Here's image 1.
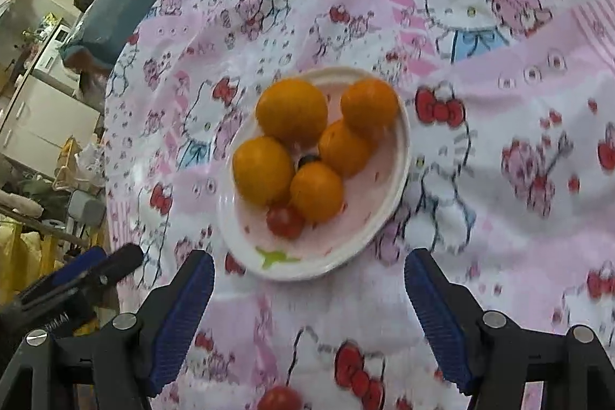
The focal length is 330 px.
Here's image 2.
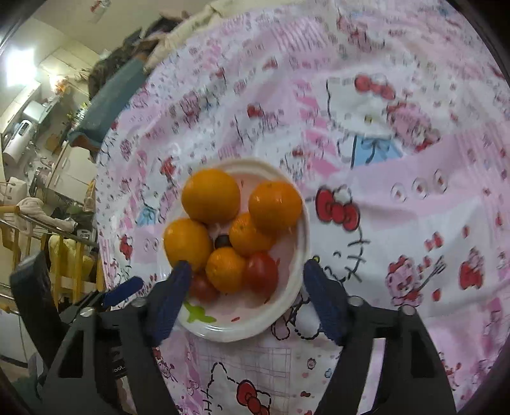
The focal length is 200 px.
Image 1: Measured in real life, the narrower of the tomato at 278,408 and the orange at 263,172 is the tomato.
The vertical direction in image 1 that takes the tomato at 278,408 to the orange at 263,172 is up.
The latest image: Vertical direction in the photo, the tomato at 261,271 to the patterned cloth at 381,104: up.
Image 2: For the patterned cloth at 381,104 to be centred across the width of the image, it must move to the left.
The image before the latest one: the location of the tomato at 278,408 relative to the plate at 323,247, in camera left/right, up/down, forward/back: 34 millimetres to the left, 116 millimetres down and 55 millimetres back
